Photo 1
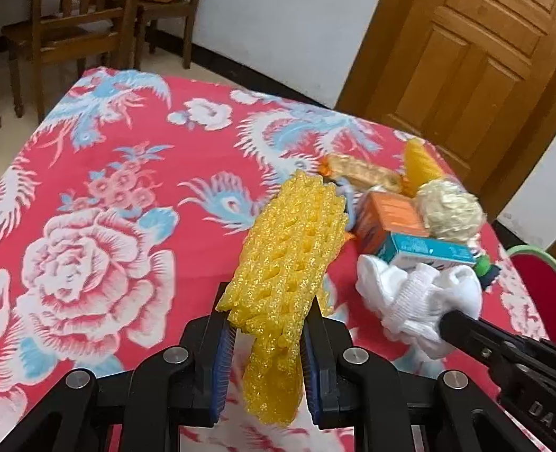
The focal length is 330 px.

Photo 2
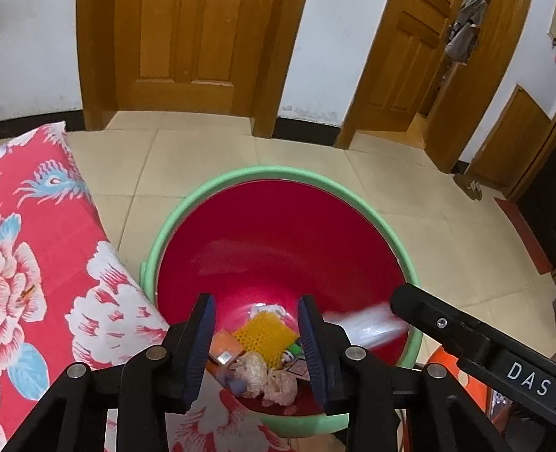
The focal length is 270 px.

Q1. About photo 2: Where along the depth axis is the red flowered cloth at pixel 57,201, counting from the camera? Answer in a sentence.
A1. Seen from the camera, the red flowered cloth at pixel 57,201 lies at a depth of 0.178 m.

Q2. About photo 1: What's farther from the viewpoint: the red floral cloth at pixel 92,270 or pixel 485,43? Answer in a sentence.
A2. Of the red floral cloth at pixel 92,270 and pixel 485,43, the more distant from the viewpoint is pixel 485,43.

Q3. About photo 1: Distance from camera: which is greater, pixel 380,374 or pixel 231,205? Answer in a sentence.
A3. Between pixel 380,374 and pixel 231,205, the one lying at greater depth is pixel 231,205.

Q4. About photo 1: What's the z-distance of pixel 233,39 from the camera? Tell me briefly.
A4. The range from the camera to pixel 233,39 is 1.618 m.

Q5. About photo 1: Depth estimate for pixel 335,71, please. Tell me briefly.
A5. Along the camera's viewing axis, pixel 335,71 is 1.450 m out.

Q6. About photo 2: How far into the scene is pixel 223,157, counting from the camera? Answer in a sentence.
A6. As far as I can tell, pixel 223,157 is 1.176 m from the camera.

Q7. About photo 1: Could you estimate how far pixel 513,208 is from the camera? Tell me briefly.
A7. The distance from the camera to pixel 513,208 is 1.272 m.

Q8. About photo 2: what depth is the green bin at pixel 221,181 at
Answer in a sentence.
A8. The green bin at pixel 221,181 lies at roughly 0.261 m from the camera.

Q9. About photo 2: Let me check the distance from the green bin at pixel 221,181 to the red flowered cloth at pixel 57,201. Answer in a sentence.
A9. The real-world distance between the green bin at pixel 221,181 and the red flowered cloth at pixel 57,201 is approximately 0.158 m.

